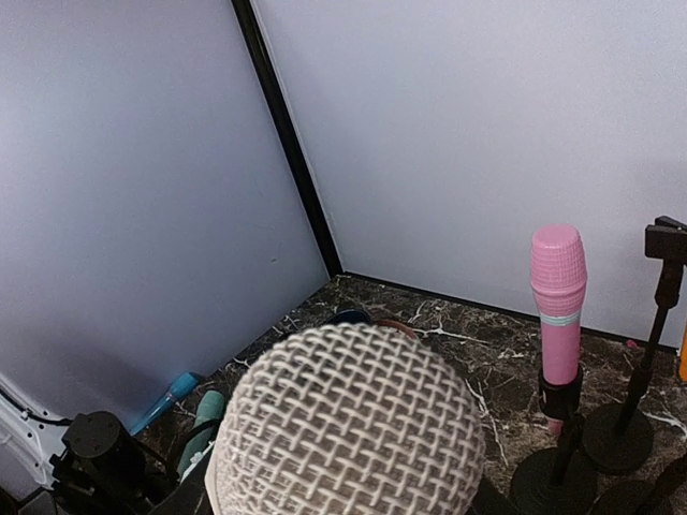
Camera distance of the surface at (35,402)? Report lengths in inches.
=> 11.7
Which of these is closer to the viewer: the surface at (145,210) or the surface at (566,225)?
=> surface at (566,225)
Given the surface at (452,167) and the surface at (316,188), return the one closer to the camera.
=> surface at (452,167)
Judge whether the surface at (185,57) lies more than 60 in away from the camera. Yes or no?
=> no
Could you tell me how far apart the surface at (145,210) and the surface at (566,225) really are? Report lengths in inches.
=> 26.8
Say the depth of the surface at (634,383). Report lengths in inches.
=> 11.3
